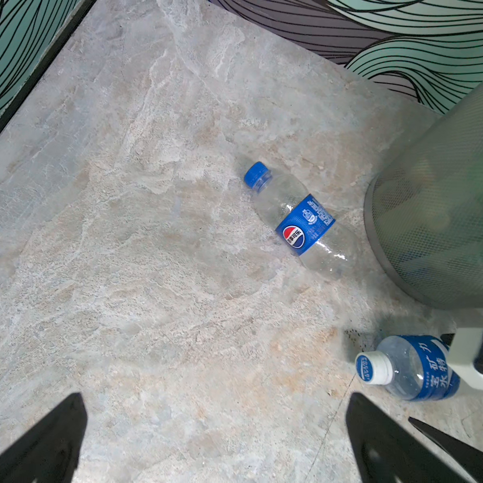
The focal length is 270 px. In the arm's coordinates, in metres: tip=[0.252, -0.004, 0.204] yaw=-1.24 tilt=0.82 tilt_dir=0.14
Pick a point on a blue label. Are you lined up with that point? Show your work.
Blue label: pixel (432, 370)
Spot straight below the gripper: (175, 368)
Offset right in the picture ≈ 0.246 m
Offset up in the picture ≈ -0.003 m
Picture right, in the arm's axes = (cos(yaw), sin(yaw)) = (cos(-1.24), sin(-1.24)) = (0.325, -0.946)
Picture up, in the arm's axes = (-sin(yaw), cos(yaw)) = (0.946, 0.325)
Move = offset right * picture right + offset up * picture up = 0.246 * (0.325, -0.946) + (-0.003) * (0.946, 0.325) = (0.077, -0.234) m
Target = tip + move = (0.252, -0.004) + (0.077, -0.234) = (0.329, -0.238) m
Distance to move = sqrt(0.077^2 + (-0.234)^2) = 0.246 m
Lined up (within 0.02 m)? 0.246 >= 0.02, so no
